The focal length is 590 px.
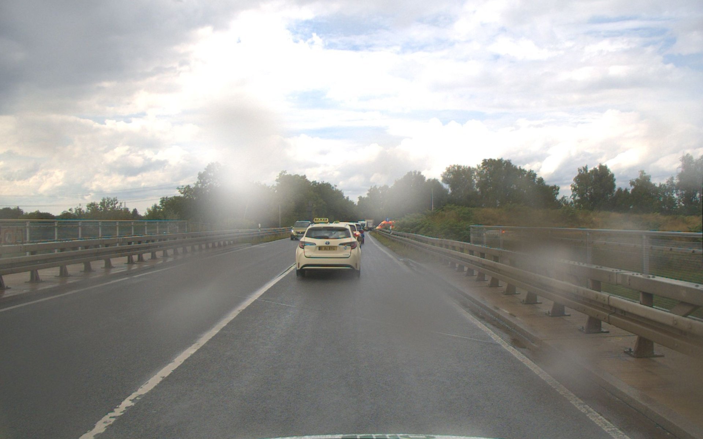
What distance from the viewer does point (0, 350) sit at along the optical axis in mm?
6646

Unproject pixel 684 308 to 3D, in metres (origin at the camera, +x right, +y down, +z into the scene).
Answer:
(3.19, 0.86, 5.76)

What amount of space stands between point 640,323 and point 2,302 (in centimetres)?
1013

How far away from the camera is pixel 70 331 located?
8053 mm

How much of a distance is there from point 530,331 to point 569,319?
93cm

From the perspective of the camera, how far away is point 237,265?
2013 centimetres

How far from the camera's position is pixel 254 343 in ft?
23.8

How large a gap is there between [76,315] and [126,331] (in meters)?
1.82

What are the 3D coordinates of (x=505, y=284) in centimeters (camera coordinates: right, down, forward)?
(327, 145, 1309)

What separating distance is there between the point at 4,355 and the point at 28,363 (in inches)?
19.7

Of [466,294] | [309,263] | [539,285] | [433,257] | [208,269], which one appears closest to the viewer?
[539,285]

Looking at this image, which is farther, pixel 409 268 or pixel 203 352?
pixel 409 268

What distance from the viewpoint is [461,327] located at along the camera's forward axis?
28.3 ft

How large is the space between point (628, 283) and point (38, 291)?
10.5 m

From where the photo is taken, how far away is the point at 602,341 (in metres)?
7.08

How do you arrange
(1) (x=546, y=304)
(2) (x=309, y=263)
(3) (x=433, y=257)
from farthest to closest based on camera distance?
(3) (x=433, y=257) > (2) (x=309, y=263) > (1) (x=546, y=304)

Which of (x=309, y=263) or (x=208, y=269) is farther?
(x=208, y=269)

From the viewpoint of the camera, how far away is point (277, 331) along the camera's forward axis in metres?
8.17

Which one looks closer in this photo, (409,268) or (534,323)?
(534,323)

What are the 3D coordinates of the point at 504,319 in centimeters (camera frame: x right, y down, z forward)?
(230, 155, 922)

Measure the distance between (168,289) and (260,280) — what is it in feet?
8.91

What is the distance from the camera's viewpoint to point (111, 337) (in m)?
7.59

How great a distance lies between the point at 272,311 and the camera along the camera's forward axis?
32.6ft
